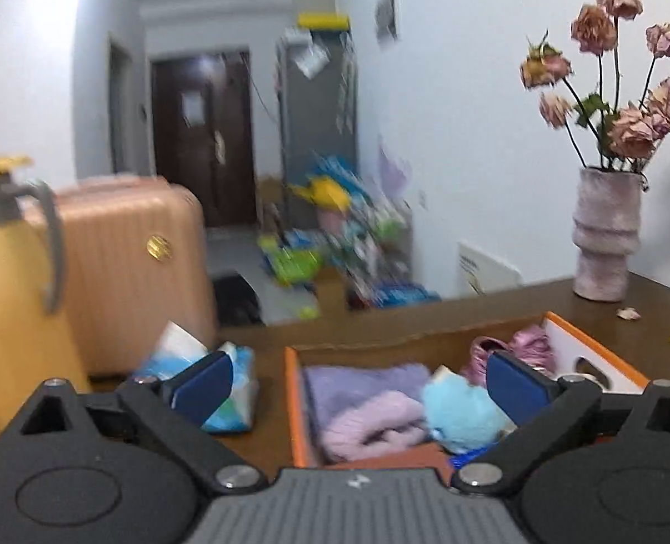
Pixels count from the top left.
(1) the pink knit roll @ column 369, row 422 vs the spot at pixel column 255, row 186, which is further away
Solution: spot at pixel column 255, row 186
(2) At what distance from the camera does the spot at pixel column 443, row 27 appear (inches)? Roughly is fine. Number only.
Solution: 59
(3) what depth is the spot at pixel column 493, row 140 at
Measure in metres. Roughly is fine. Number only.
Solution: 1.31
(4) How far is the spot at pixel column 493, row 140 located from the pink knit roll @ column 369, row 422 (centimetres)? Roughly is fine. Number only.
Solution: 124
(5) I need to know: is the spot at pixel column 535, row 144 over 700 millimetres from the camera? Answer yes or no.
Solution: yes
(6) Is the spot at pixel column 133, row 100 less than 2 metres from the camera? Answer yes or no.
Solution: no
